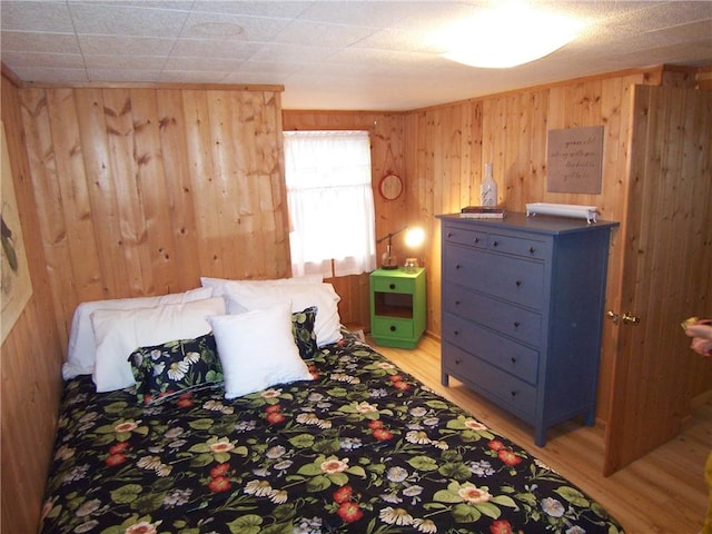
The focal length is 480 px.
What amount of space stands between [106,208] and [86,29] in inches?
52.6

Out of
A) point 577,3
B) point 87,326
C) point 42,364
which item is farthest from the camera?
point 87,326

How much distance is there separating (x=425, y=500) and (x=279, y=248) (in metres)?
1.97

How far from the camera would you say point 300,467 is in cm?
167

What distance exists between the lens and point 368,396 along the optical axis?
2.15 metres

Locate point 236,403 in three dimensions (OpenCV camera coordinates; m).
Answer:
(-0.53, 0.61, 2.14)

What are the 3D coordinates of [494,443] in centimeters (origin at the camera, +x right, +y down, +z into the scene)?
(51, 65, 177)

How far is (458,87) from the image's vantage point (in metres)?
3.03

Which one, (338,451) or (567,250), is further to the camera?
(567,250)

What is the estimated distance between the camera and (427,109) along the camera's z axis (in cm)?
421

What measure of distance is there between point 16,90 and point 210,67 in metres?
1.00

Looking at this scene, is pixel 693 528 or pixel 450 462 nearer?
pixel 450 462

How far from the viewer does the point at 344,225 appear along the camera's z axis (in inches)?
172

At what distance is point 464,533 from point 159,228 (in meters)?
2.28

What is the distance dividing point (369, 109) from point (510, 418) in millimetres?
2805

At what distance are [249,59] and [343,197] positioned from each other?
2258 millimetres

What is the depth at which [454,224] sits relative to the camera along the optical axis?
3.30 meters

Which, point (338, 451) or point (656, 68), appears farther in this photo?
point (656, 68)

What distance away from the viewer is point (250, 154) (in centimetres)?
296

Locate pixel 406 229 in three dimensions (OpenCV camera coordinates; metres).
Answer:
(0.48, -0.36, 4.58)

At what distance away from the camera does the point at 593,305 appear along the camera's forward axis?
2.85 meters

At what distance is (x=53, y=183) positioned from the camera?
2.56m

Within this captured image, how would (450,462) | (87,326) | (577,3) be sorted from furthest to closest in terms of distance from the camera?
(87,326) > (450,462) > (577,3)
